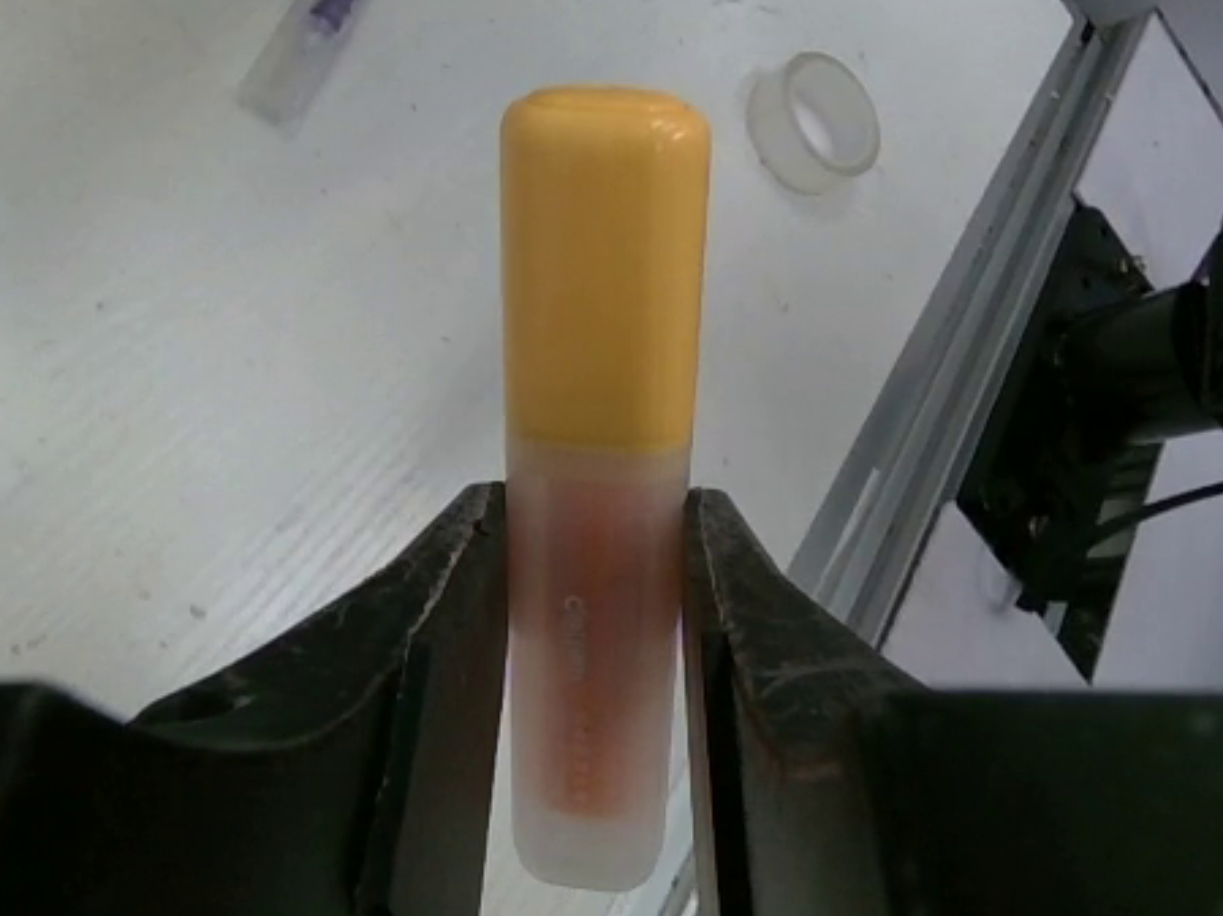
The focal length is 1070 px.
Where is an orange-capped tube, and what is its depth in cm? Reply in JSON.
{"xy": [607, 167], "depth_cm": 11.7}
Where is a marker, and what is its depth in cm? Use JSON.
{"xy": [286, 77], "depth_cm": 27.9}
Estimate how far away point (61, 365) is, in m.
0.231
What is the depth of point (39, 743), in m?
0.038
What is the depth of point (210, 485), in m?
0.244
